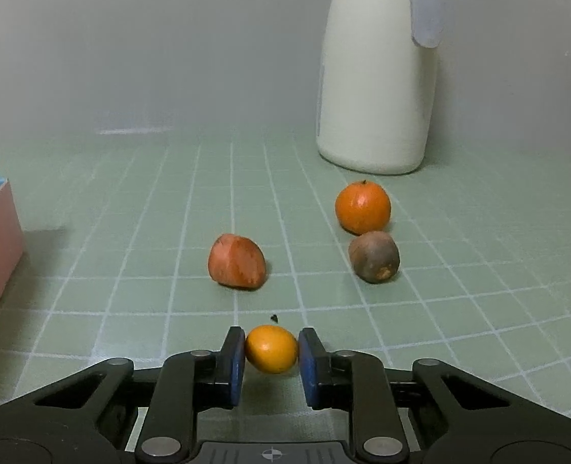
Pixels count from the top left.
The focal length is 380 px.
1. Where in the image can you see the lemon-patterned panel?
not in this picture
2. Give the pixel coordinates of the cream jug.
<374, 68>
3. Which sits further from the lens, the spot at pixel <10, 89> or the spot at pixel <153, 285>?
the spot at pixel <10, 89>
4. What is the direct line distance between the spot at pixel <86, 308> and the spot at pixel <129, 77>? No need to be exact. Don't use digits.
thirty-five centimetres
